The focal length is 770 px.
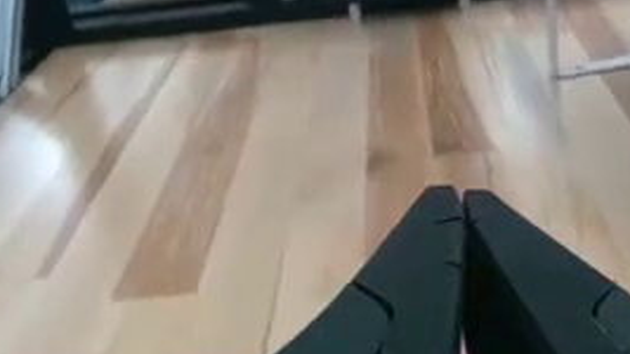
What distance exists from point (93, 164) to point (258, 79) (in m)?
0.156

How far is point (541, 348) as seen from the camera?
0.210 ft

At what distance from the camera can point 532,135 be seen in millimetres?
498

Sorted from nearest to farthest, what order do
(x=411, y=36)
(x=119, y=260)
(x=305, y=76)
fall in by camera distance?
(x=119, y=260) → (x=305, y=76) → (x=411, y=36)

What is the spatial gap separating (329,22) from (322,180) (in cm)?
29.3

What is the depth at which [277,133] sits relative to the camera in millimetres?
559

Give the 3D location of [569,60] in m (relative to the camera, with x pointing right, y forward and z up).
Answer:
(0.202, 0.583, 0.092)

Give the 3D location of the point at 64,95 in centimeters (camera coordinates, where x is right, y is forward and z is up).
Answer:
(-21.4, 67.9, 7.2)

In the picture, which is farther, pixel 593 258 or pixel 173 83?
pixel 173 83

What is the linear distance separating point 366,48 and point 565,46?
0.172 m

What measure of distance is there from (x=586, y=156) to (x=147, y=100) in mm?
360

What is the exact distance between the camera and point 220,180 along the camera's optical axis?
0.512 metres

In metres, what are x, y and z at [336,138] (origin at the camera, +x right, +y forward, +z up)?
(0.016, 0.538, 0.028)

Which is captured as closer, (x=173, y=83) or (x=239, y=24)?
(x=173, y=83)

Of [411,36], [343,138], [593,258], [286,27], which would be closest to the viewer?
[593,258]

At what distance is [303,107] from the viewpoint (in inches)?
23.13

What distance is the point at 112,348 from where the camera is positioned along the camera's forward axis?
0.390m

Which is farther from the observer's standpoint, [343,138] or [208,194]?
[343,138]

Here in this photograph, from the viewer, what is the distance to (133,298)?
422 millimetres

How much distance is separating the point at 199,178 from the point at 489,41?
28.1 cm

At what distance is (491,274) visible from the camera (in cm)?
7.8

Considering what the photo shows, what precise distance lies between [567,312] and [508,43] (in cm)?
59.4

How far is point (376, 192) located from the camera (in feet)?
1.542
